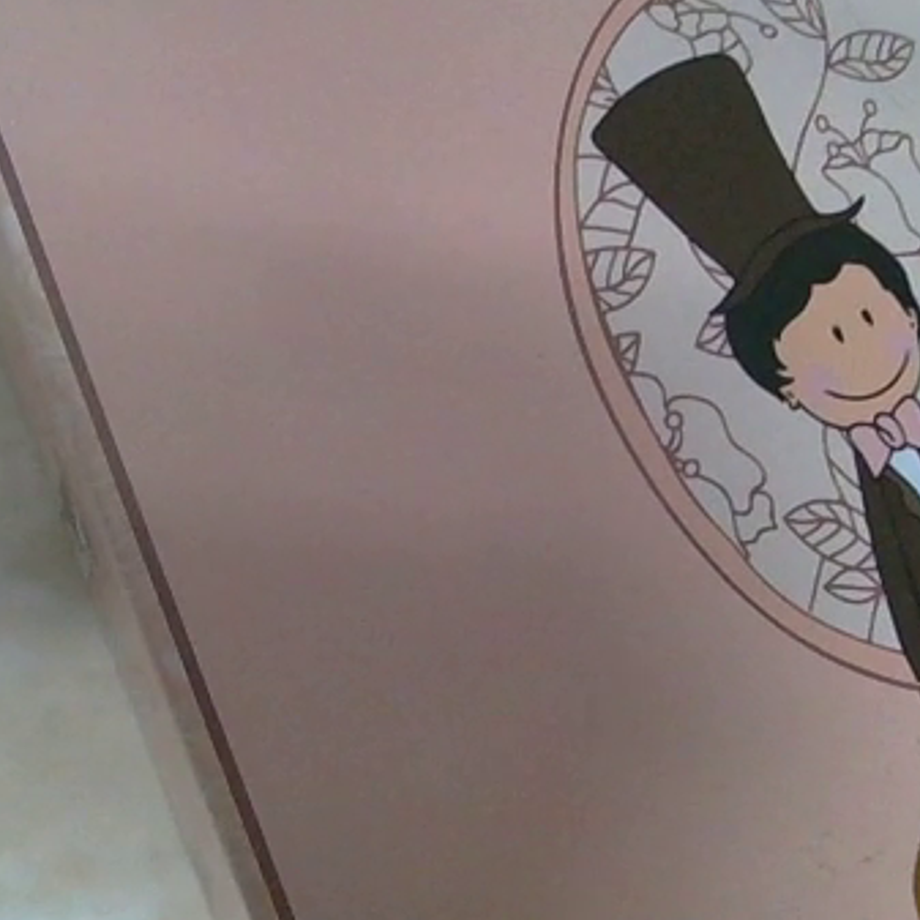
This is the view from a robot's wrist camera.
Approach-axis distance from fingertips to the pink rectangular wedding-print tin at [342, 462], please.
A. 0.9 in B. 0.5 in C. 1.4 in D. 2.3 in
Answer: C
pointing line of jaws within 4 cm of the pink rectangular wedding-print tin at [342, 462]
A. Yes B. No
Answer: A
